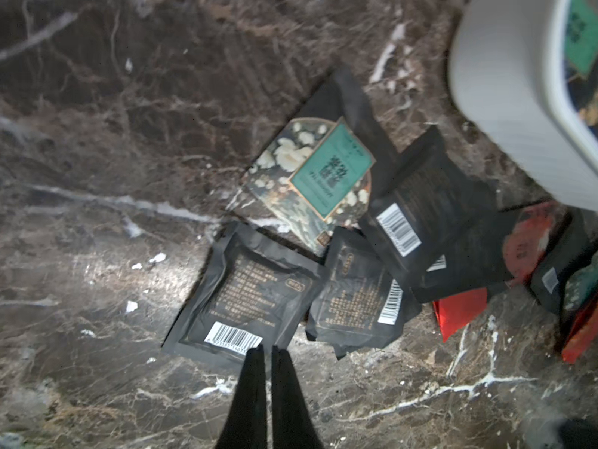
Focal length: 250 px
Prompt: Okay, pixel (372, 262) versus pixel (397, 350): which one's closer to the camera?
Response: pixel (372, 262)

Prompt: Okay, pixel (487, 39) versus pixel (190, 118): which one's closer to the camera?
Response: pixel (190, 118)

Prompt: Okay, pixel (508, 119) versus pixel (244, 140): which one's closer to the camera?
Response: pixel (244, 140)

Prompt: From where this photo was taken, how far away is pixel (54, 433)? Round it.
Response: approx. 5in

